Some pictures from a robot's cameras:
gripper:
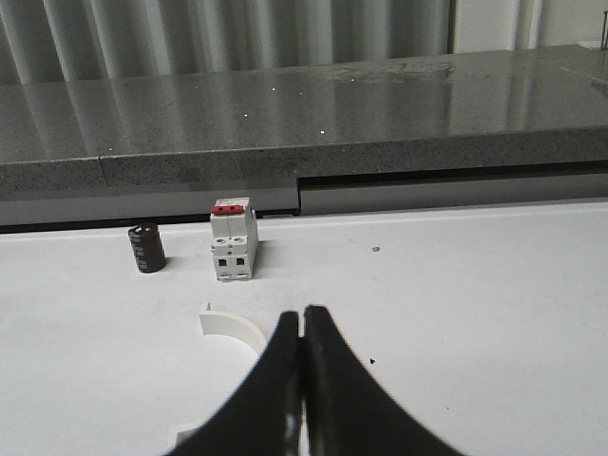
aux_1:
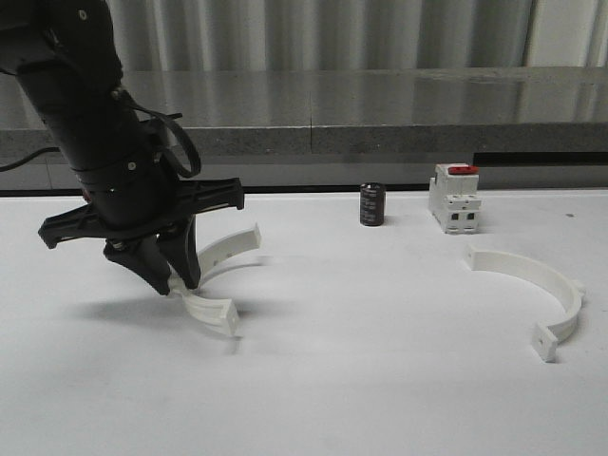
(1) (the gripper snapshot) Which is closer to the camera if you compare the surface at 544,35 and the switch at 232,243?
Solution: the switch at 232,243
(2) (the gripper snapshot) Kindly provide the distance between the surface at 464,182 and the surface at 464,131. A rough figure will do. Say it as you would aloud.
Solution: seven centimetres
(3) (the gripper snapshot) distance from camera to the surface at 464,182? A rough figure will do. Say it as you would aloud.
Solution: fifty-seven centimetres
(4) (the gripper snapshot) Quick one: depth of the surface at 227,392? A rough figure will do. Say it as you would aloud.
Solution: thirty-five centimetres
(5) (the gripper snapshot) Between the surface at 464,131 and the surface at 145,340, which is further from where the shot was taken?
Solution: the surface at 464,131
